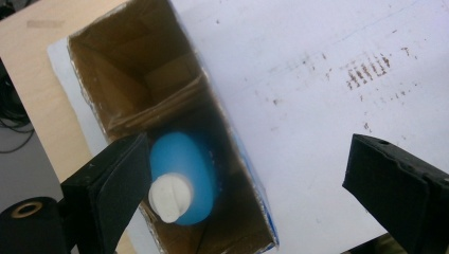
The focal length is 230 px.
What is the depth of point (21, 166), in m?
1.127
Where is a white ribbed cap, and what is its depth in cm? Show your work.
Pixel: (181, 185)
Edges: (156, 179), (185, 211)
Size in the image = sqrt((185 - 156)**2 + (211 - 179)**2) = 43 px
Physical size ~ 3.1 cm
Distance = focal length * physical size / size in the image = 230 * 3.1 / 43 = 16.6 cm
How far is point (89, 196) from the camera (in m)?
0.059
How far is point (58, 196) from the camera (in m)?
1.111
